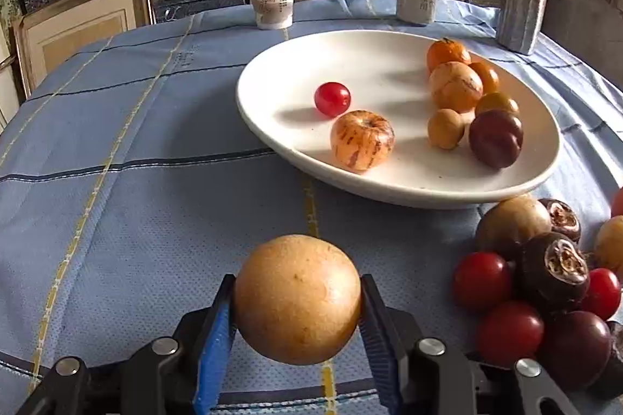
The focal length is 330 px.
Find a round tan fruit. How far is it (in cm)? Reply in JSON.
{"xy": [297, 305], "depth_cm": 9.6}
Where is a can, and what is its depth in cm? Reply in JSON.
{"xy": [417, 2], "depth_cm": 42.1}
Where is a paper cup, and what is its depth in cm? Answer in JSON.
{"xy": [271, 0], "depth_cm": 40.5}
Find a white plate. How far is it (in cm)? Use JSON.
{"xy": [410, 192], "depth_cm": 15.0}
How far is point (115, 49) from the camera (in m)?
0.448
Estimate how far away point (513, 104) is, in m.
0.204
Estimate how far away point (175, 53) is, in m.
0.398
